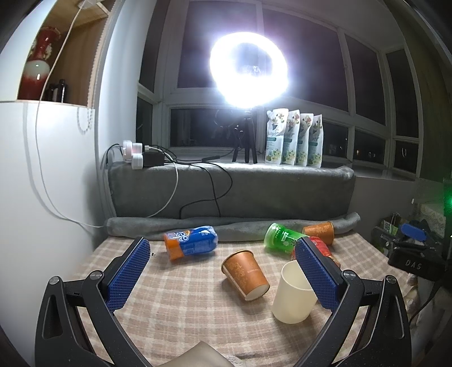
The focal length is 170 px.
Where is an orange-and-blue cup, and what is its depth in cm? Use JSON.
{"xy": [191, 241], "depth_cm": 37.8}
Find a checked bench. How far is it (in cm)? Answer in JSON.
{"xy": [180, 307], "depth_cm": 24.9}
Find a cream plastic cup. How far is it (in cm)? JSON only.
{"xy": [293, 293], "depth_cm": 19.2}
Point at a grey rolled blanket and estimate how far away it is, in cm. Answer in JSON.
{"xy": [231, 226], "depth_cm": 47.0}
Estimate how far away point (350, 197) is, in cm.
51.7
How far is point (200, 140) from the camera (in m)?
1.24
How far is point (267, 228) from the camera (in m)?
0.47
